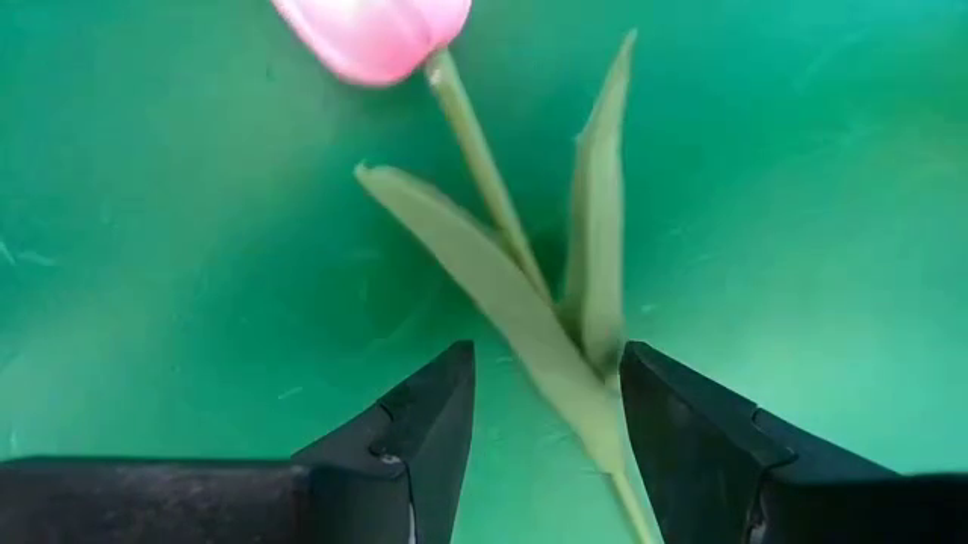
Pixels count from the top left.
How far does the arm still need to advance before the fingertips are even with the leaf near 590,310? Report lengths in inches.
Close to 0.4 inches.

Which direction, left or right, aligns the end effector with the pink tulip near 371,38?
Left, I think.

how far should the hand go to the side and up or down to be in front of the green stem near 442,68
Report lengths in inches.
Shift 0.8 inches to the left and 2.4 inches up.

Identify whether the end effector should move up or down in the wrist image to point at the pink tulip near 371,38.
Head up to aim at the pink tulip near 371,38.

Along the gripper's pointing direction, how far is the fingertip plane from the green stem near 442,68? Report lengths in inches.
0.7 inches from the fingertips.

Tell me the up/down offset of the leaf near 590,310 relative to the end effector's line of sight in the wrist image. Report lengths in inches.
Nudge it 0.3 inches up.

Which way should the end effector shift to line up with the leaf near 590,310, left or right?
It's right for the leaf near 590,310.

